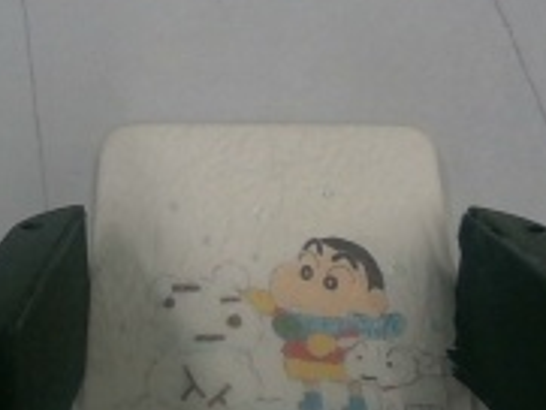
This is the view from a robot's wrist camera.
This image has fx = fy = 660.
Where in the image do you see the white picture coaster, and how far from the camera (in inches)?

x=279, y=312, 3.4 inches

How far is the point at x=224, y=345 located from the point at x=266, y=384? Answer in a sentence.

The Euclidean distance from the point at x=224, y=345 to the point at x=266, y=384 measures 0.3 inches.

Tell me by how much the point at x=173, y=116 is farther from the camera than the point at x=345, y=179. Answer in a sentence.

Along the optical axis, the point at x=173, y=116 is offset behind the point at x=345, y=179 by 0.9 inches.

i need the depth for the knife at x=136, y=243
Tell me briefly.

I don't see any knife in this image.

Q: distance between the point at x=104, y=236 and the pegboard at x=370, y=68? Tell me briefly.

No pegboard in view, so I can't say.

